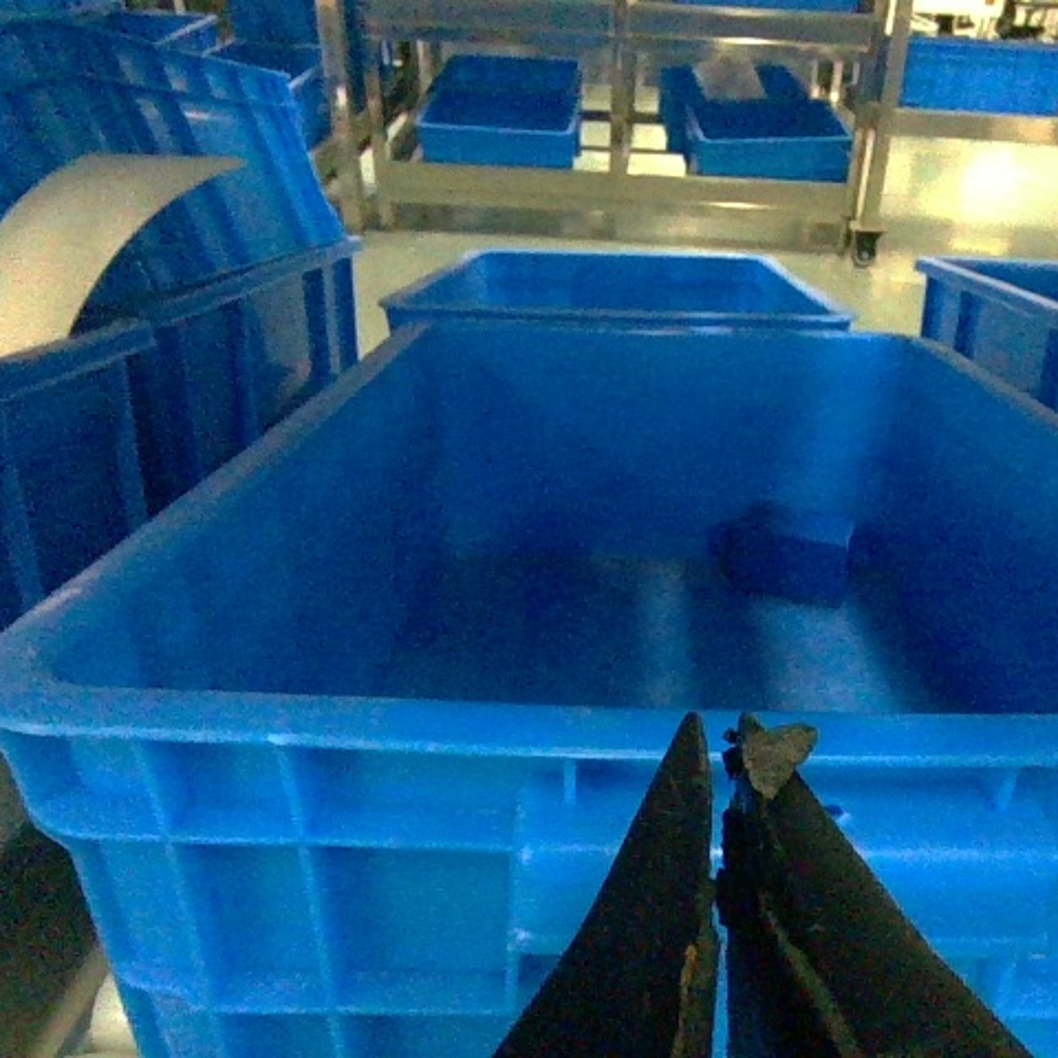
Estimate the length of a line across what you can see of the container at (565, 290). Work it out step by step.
Actual size: about 32.8 cm
Opposite edges: (400, 290), (816, 290)
Size in pixels = 816 - 400 = 416 px
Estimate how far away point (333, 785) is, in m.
0.171
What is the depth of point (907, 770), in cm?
17.4
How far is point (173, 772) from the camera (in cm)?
16.6
